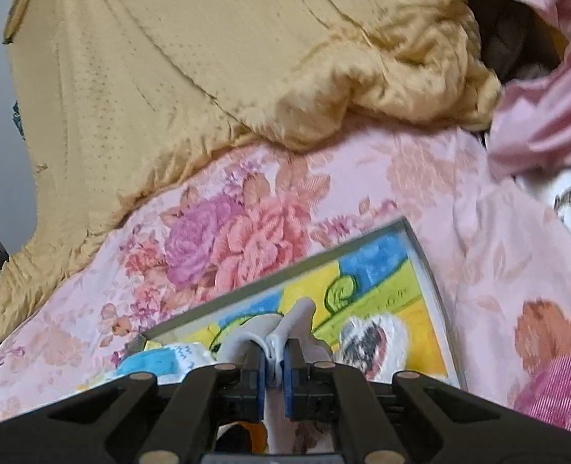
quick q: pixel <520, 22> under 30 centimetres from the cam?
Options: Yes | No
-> No
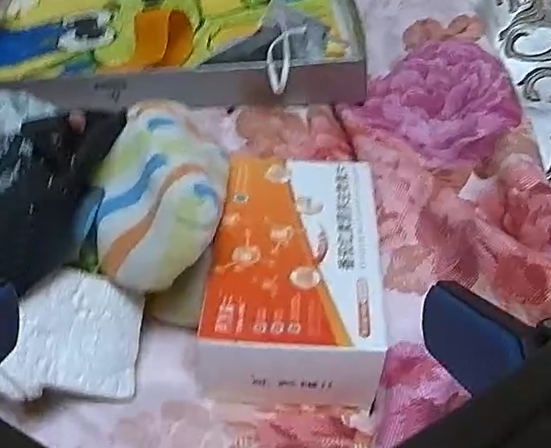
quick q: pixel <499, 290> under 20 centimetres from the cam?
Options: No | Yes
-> No
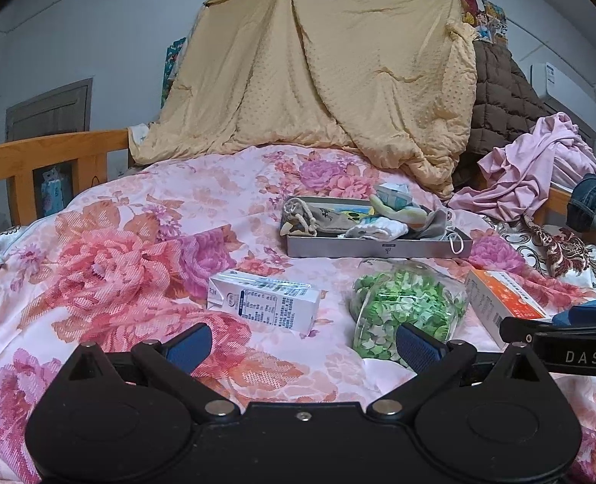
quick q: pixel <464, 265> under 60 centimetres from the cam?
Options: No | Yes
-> Yes
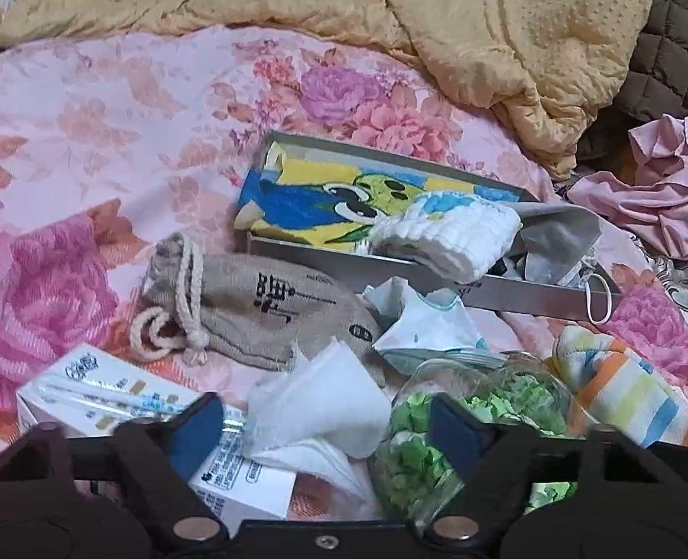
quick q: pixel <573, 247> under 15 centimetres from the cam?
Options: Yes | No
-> No
